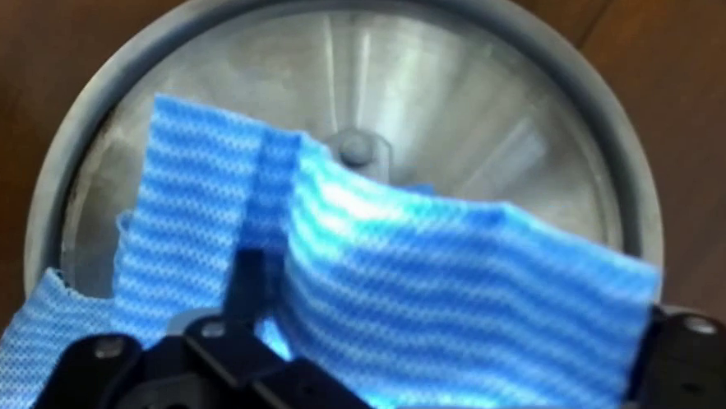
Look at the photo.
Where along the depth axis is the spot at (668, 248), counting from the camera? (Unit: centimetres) Approx. 20 cm
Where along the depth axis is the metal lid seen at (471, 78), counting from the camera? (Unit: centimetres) Approx. 18 cm
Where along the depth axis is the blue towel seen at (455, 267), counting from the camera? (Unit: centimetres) Approx. 14 cm
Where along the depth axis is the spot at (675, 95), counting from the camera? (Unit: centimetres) Approx. 19 cm
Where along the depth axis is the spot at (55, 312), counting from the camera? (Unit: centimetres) Approx. 17 cm
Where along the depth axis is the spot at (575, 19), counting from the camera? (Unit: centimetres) Approx. 18 cm
